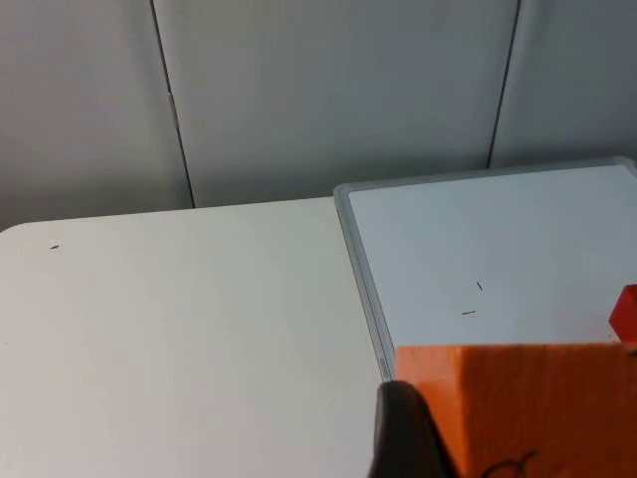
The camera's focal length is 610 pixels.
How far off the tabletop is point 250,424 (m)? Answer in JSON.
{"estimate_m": 0.000}

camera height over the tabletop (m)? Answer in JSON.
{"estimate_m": 0.460}

